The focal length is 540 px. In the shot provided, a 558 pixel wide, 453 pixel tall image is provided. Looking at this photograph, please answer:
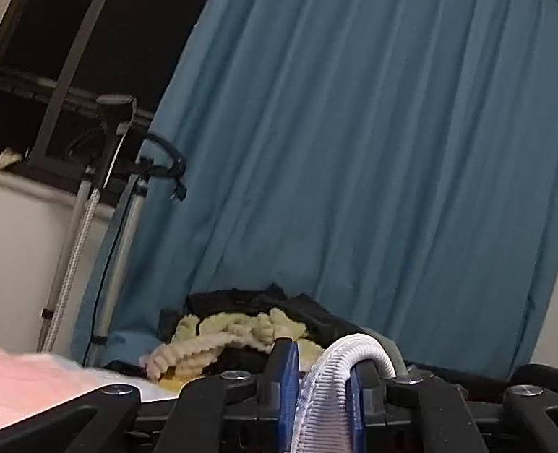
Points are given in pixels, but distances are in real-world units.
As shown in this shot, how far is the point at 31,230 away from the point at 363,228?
3.697 ft

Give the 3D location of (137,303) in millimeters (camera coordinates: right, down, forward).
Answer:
(-443, 240, 1647)

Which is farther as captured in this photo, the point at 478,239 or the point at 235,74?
the point at 478,239

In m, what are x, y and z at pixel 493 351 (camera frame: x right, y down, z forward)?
(0.853, 0.505, 2.016)

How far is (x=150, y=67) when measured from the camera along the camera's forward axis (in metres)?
1.83

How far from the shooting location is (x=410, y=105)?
1883mm

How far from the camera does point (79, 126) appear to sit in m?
1.78

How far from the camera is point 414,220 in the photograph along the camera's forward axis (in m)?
1.90

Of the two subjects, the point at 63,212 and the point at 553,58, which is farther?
the point at 553,58

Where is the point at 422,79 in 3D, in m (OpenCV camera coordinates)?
(0.518, -0.537, 1.882)

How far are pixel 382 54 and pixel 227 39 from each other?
0.56 meters

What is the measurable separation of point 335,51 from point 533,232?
1.07m

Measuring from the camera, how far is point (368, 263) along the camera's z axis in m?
1.85

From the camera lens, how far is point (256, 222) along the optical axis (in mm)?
1790

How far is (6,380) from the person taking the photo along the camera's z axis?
0.55 meters

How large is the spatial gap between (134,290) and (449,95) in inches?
51.94

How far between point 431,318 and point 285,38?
3.718 ft

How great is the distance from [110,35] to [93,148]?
1.976ft

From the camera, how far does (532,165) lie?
2.02 metres

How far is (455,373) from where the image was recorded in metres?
1.93
